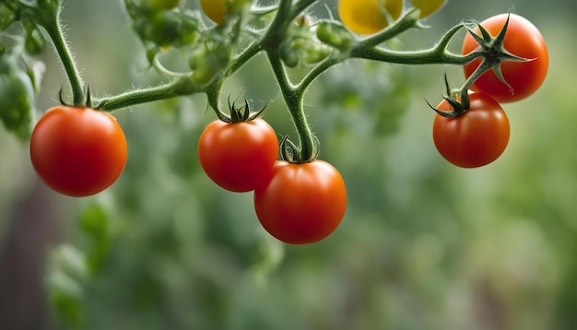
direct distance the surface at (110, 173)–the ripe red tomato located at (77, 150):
1.4 cm
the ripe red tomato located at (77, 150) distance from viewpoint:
31.6 cm
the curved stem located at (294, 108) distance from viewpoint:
32.9 cm
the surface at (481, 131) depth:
32.6 cm
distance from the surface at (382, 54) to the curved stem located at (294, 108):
3.4 cm
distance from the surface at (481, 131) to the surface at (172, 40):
10.5 cm
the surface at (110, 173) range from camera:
32.4 cm
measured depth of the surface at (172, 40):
30.3 cm
